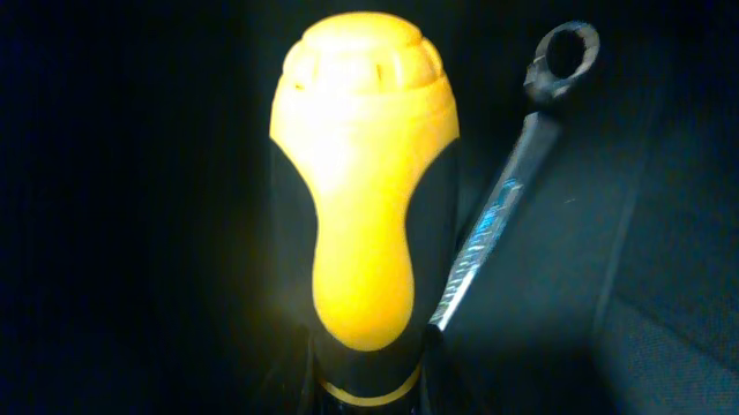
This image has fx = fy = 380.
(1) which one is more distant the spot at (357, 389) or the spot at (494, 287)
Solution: the spot at (494, 287)
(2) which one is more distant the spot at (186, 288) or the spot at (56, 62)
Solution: the spot at (186, 288)
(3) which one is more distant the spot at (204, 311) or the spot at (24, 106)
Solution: the spot at (204, 311)
